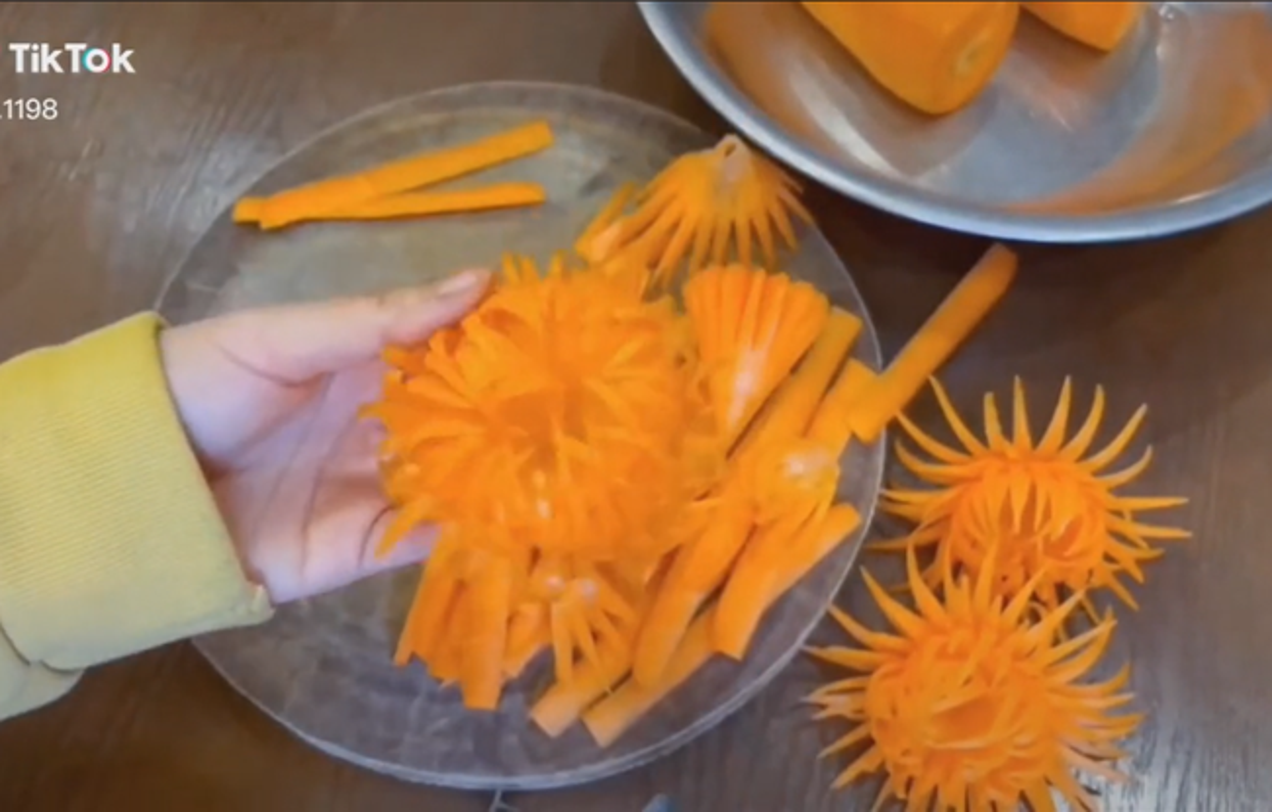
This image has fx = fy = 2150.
Out of the carrot stick located at (394, 177) and the spiky carrot flower located at (552, 421), closest to the camera is the spiky carrot flower.
In real life, the carrot stick located at (394, 177) is about 0.103 metres long.
